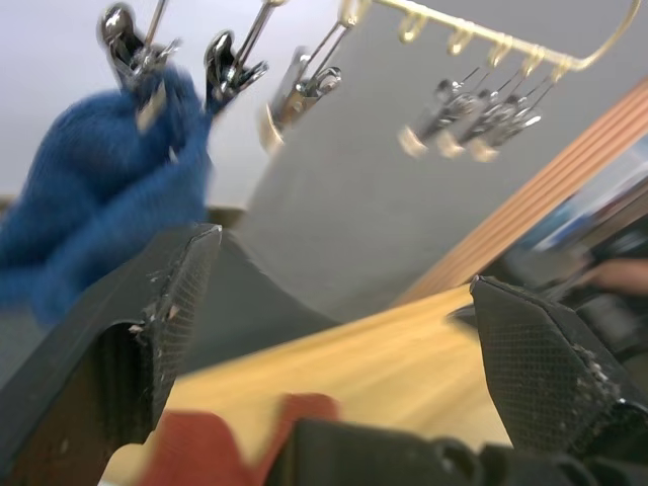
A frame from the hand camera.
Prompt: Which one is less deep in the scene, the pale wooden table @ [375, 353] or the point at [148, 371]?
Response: the point at [148, 371]

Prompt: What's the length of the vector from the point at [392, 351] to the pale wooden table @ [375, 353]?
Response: 2.4 centimetres

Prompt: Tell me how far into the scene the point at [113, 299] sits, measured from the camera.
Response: 6.2 centimetres

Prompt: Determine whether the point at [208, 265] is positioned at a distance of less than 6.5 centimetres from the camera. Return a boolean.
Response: false

